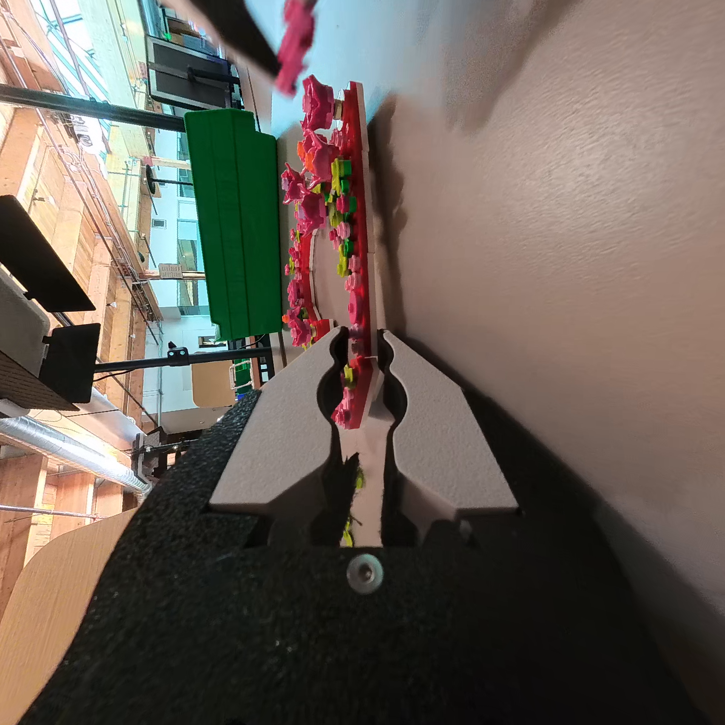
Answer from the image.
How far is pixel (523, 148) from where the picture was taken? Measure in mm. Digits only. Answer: 77
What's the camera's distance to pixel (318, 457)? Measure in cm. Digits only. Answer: 7.3
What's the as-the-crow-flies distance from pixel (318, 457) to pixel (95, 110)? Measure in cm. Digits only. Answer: 160.2
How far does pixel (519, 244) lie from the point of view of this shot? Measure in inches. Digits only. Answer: 3.2
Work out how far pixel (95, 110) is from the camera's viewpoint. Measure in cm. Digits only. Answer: 104.8
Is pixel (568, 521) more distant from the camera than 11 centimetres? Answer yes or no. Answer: no
